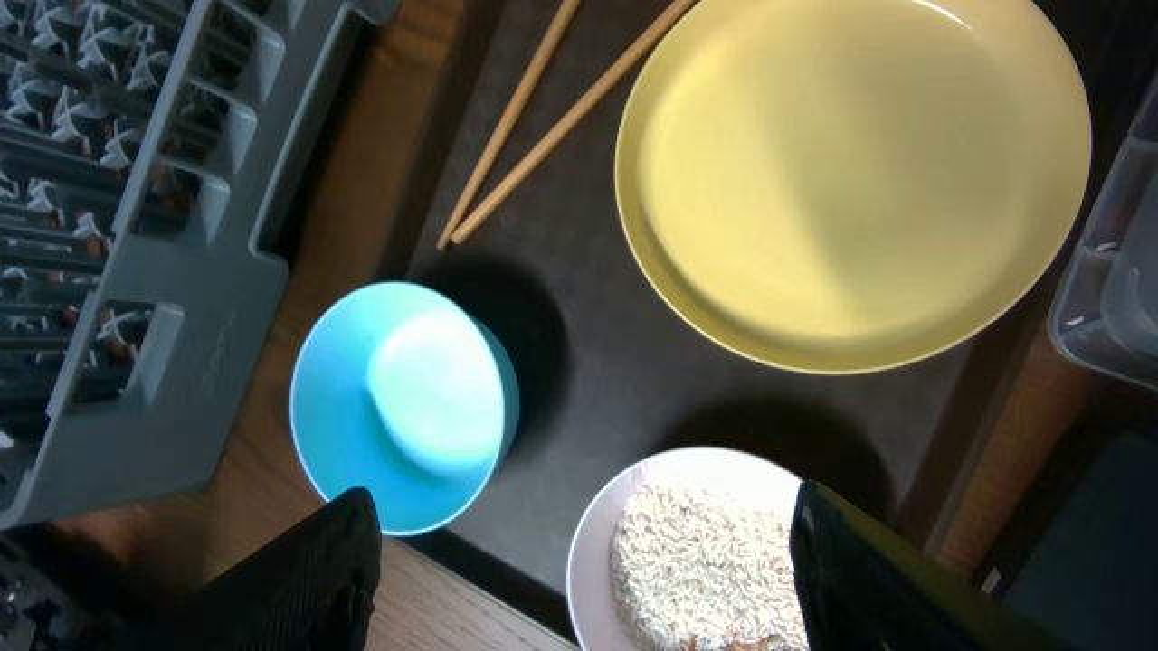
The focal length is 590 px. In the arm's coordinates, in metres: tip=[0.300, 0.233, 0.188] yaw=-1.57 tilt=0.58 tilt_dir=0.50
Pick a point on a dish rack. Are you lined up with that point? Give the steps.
Dish rack: at (170, 91)
Going straight down, the gripper lands at: (700, 424)
Offset right in the image ≈ -0.223 m
Offset up in the image ≈ 0.151 m
Image right, in the arm's axes = (cos(yaw), sin(yaw)) = (cos(-1.57), sin(-1.57)) = (0.001, -1.000)
Image up, in the arm's axes = (-sin(yaw), cos(yaw)) = (1.000, 0.001)
Move = offset right · image right + offset up · image up = -0.223 · (0.001, -1.000) + 0.151 · (1.000, 0.001) = (0.151, 0.223) m
Goal = tip + move = (0.300, 0.233) + (0.151, 0.223) = (0.451, 0.456) m
Length of the move = √(0.151² + 0.223²) = 0.269 m
Lined up (within 0.02 m)? 0.269 ≥ 0.02, so no
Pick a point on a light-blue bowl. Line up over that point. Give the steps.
Light-blue bowl: at (404, 389)
Going straight down, the gripper lands at: (700, 424)
Offset right in the image ≈ -0.162 m
Offset up in the image ≈ 0.014 m
Image right, in the arm's axes = (cos(yaw), sin(yaw)) = (cos(-1.57), sin(-1.57)) = (0.001, -1.000)
Image up, in the arm's axes = (-sin(yaw), cos(yaw)) = (1.000, 0.001)
Move = offset right · image right + offset up · image up = -0.162 · (0.001, -1.000) + 0.014 · (1.000, 0.001) = (0.014, 0.162) m
Goal = tip + move = (0.300, 0.233) + (0.014, 0.162) = (0.314, 0.395) m
Length of the move = √(0.014² + 0.162²) = 0.163 m
Lined up before moving (within 0.02 m)? 0.163 ≥ 0.02, so no
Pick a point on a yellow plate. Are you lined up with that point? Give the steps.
Yellow plate: at (854, 150)
Going straight down, the gripper lands at: (700, 424)
Offset right in the image ≈ 0.072 m
Offset up in the image ≈ 0.126 m
Image right, in the arm's axes = (cos(yaw), sin(yaw)) = (cos(-1.57), sin(-1.57)) = (0.001, -1.000)
Image up, in the arm's axes = (-sin(yaw), cos(yaw)) = (1.000, 0.001)
Move = offset right · image right + offset up · image up = 0.072 · (0.001, -1.000) + 0.126 · (1.000, 0.001) = (0.126, -0.072) m
Goal = tip + move = (0.300, 0.233) + (0.126, -0.072) = (0.426, 0.161) m
Length of the move = √(0.126² + (-0.072)²) = 0.145 m
Lined up (within 0.02 m)? 0.145 ≥ 0.02, so no
